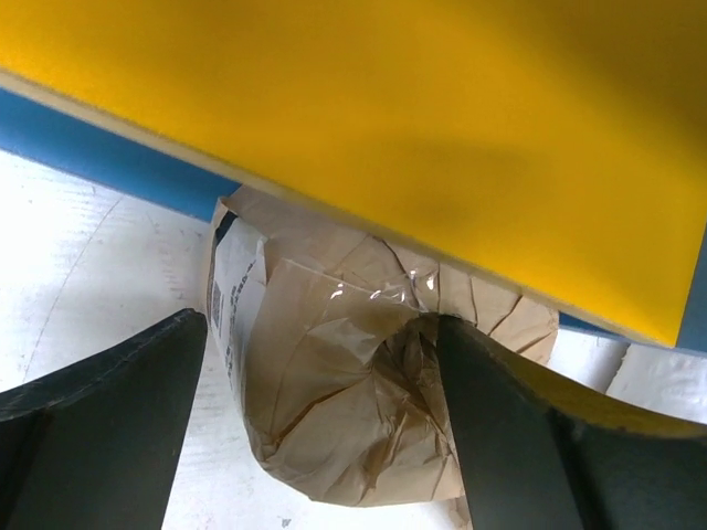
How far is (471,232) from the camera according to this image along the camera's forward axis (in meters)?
0.118

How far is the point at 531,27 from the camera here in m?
0.122

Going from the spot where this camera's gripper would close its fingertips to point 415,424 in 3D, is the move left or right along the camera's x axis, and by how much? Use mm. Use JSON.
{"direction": "right", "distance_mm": 29}

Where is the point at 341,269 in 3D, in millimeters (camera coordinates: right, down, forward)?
(-3, 1, 121)

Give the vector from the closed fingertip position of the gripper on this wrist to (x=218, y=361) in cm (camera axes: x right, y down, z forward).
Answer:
(-5.6, 2.9, 8.4)

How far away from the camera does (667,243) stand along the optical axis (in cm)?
15.4

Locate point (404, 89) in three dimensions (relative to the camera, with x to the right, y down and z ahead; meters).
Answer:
(0.011, -0.039, 0.107)

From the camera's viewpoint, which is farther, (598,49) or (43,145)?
(43,145)

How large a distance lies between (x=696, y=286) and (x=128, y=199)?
0.222 meters

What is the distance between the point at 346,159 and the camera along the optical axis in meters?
0.101

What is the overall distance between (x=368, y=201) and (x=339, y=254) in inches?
0.84

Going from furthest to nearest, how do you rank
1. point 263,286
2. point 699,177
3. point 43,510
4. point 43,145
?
point 43,145 > point 699,177 > point 263,286 > point 43,510

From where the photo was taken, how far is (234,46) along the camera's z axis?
8.9 cm

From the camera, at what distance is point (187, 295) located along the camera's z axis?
0.224 m

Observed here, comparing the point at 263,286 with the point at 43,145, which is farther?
the point at 43,145

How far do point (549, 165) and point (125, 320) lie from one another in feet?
0.604

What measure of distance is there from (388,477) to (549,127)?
10.8 centimetres

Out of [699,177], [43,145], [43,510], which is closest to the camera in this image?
[43,510]

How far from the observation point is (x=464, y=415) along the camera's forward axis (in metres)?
0.120

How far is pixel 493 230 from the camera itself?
0.121m

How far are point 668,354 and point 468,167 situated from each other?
11.22 inches

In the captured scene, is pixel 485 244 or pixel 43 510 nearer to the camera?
pixel 43 510

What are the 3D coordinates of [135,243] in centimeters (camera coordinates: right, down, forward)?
(-9.9, -1.0, 21.2)

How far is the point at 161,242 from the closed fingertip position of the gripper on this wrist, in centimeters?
10.8

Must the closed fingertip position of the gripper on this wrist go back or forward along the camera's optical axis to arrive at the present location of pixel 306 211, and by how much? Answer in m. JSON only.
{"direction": "back", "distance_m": 0.022}

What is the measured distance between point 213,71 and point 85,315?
0.160 m

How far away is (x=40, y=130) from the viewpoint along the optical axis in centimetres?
18.5
